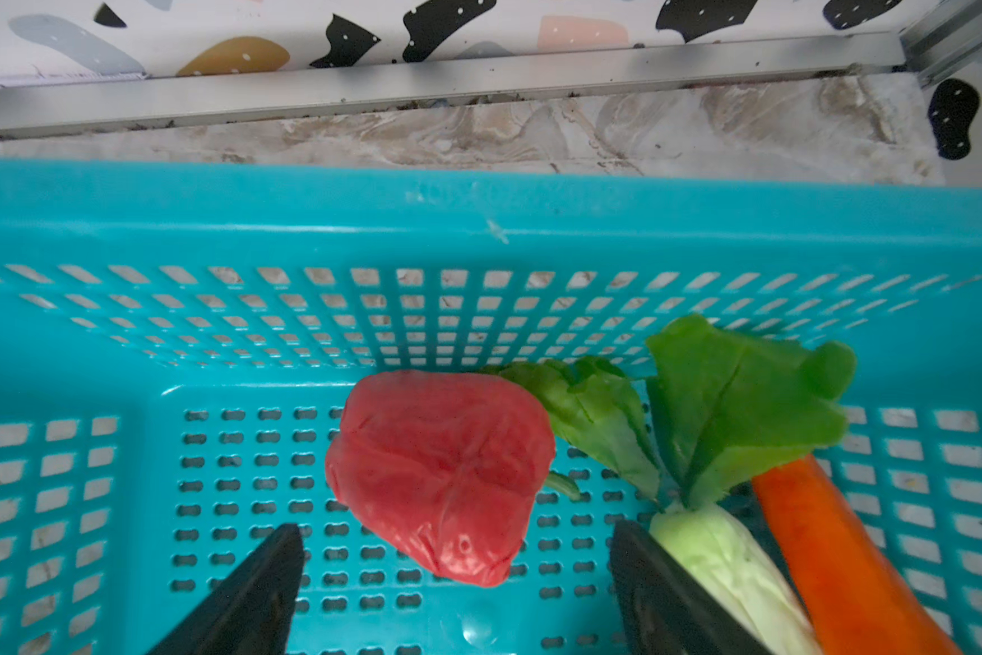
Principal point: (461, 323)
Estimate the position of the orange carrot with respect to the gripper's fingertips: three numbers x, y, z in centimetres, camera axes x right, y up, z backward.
(13.5, -4.0, -2.7)
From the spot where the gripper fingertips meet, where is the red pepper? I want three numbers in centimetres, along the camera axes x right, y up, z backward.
(-0.4, 1.4, -2.2)
